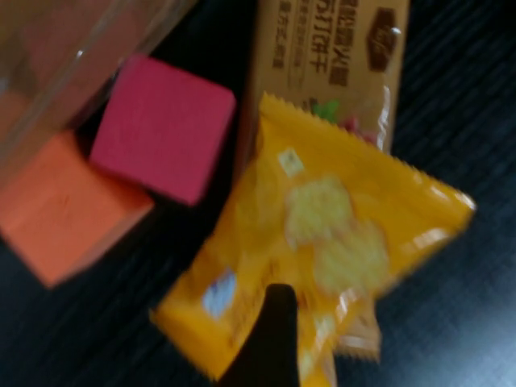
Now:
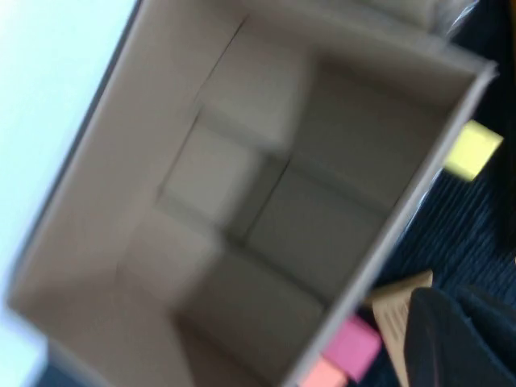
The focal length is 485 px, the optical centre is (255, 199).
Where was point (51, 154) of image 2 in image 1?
out of view
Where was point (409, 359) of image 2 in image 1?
on the gripper
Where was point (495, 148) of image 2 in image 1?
out of view
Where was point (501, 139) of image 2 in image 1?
out of view
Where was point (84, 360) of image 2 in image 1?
out of view
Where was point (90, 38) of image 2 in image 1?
out of view
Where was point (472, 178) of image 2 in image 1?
out of view
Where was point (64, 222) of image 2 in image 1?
out of view
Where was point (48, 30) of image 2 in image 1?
out of view
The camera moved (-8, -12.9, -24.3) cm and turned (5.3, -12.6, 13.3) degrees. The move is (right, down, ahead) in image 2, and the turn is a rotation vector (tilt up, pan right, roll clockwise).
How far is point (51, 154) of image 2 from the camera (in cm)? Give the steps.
Same point in image 1: out of view, so can't triangulate
Depth by eye: about 36.7 cm
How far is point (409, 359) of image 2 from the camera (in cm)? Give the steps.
Same point in image 1: it moves with the camera, so can't triangulate
Depth by eye: about 11.2 cm
